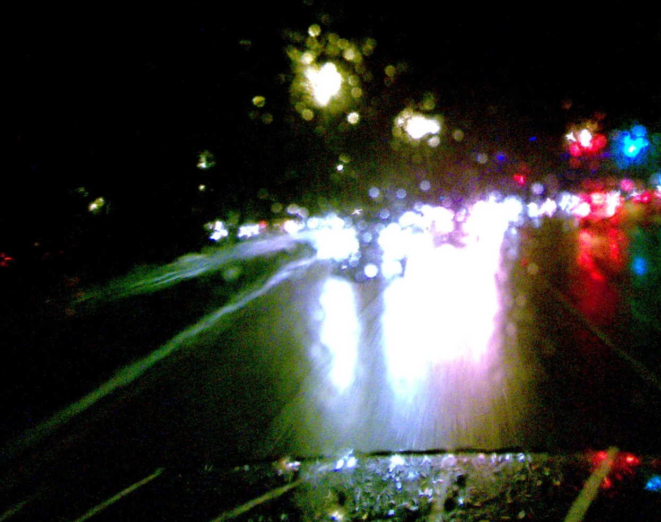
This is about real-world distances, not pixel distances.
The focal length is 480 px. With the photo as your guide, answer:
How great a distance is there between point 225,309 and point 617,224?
20401 mm

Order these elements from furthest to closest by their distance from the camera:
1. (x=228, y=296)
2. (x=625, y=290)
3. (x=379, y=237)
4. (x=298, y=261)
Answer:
1. (x=298, y=261)
2. (x=379, y=237)
3. (x=228, y=296)
4. (x=625, y=290)

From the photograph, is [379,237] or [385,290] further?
[379,237]

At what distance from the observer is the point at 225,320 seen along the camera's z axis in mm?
7953

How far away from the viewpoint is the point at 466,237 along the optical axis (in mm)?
19057

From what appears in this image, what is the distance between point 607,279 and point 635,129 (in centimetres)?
3247

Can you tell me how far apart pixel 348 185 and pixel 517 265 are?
226 feet

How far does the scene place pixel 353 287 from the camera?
11.1 meters

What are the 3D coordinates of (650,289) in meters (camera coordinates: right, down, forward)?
(5.31, 0.57, 7.27)

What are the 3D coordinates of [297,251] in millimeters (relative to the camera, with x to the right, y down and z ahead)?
(-1141, -345, 18582)

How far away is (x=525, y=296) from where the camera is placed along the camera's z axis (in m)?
7.82

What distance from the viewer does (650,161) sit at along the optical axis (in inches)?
1300

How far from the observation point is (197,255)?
21.5 metres

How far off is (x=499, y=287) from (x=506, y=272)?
67.5 inches

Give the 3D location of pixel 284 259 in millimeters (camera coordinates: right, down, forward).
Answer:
(-1357, -64, 15764)

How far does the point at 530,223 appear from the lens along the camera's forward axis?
27761 millimetres

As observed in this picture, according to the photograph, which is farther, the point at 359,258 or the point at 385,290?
the point at 359,258

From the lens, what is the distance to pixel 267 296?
33.2 feet

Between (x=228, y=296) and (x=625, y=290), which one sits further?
(x=228, y=296)

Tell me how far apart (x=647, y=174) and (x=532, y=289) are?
33431 mm

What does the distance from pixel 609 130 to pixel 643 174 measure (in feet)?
14.7

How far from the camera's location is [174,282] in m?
7.62

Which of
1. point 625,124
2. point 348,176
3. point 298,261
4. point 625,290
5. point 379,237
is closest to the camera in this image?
point 625,290
